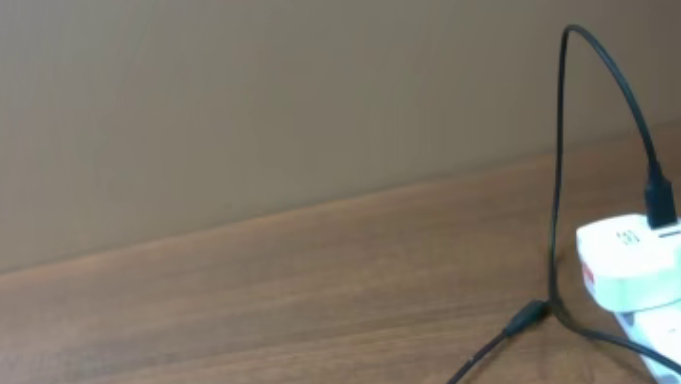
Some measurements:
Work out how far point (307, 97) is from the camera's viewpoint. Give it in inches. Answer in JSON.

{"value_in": 23.8}

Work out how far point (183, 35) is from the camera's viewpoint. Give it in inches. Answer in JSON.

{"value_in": 23.1}

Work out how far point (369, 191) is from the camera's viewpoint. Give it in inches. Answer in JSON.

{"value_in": 25.2}

